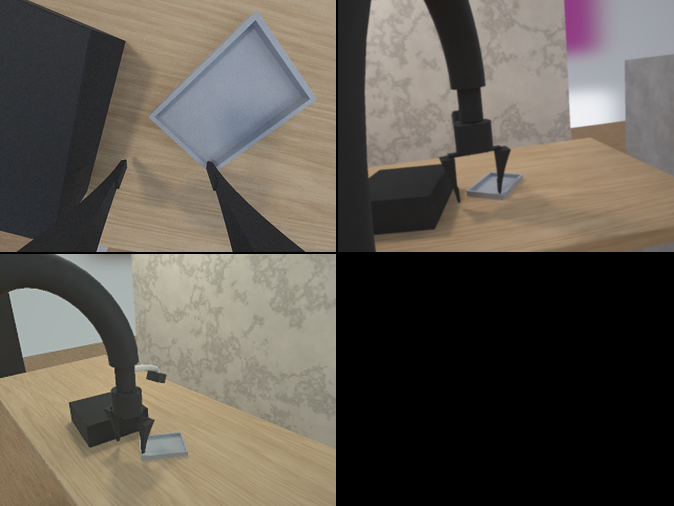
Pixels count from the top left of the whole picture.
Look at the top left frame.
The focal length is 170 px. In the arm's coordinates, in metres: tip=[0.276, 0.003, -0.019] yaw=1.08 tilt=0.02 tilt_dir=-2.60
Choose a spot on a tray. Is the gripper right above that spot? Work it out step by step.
Tray: pixel (234, 96)
Where the gripper would land: (167, 156)
Gap right in the image: about 0.058 m
Gap up in the image: about 0.066 m
Image right, in the arm's axes = (cos(yaw), sin(yaw)) = (cos(1.08), sin(1.08)) = (0.471, 0.882)
Image up, in the arm's axes = (-sin(yaw), cos(yaw)) = (-0.882, 0.471)
Move = gap right * image right + gap up * image up = 0.058 * (0.471, 0.882) + 0.066 * (-0.882, 0.471) = (-0.031, 0.082) m
New position = tip + move = (0.276, 0.003) + (-0.031, 0.082) = (0.245, 0.085) m
Distance to move = sqrt((-0.031)^2 + 0.082^2) = 0.088 m
Lined up (within 0.02 m)? 0.088 >= 0.02, so no
